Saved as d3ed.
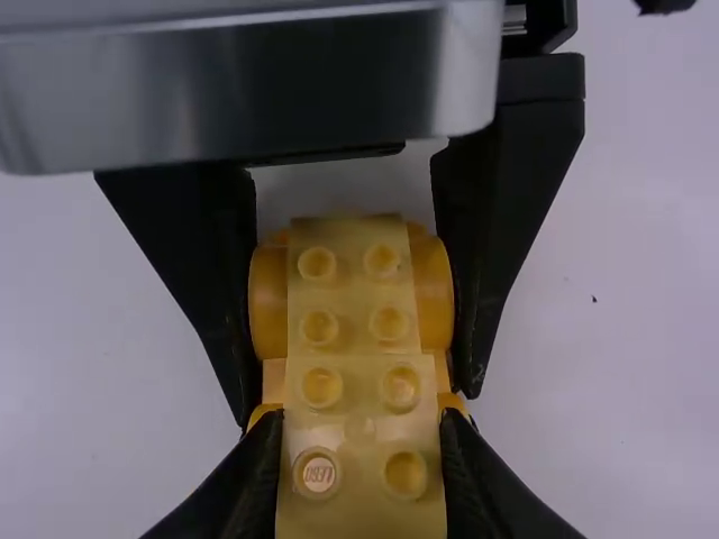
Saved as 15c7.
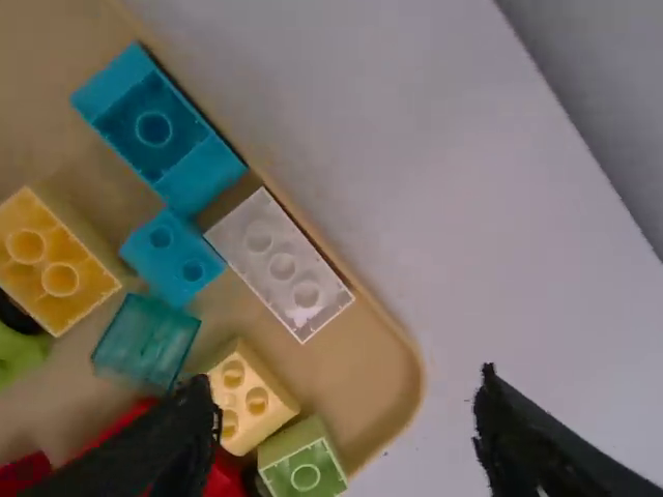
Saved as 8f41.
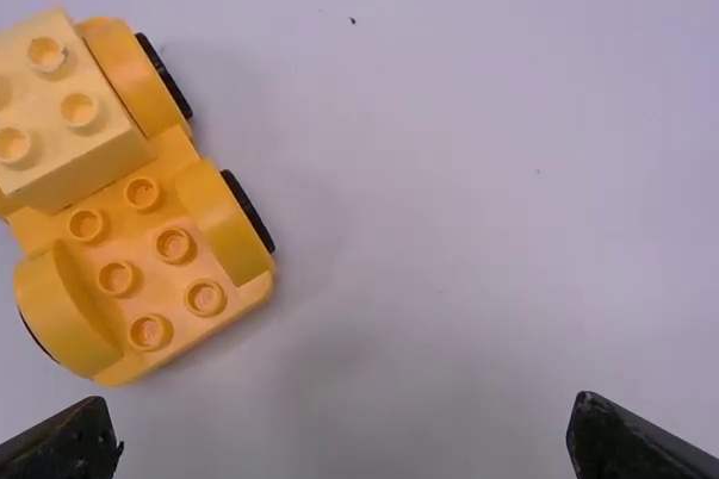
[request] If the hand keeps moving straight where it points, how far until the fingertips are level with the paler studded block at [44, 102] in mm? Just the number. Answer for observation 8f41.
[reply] 40
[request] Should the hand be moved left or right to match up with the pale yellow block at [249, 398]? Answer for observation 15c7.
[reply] left
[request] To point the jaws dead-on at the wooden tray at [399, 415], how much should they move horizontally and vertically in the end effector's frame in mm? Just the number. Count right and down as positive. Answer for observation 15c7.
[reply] (+30, +94)
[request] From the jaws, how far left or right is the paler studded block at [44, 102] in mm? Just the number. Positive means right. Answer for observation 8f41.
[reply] -69
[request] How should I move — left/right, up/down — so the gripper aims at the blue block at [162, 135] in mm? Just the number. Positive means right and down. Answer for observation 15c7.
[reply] (-68, -45)
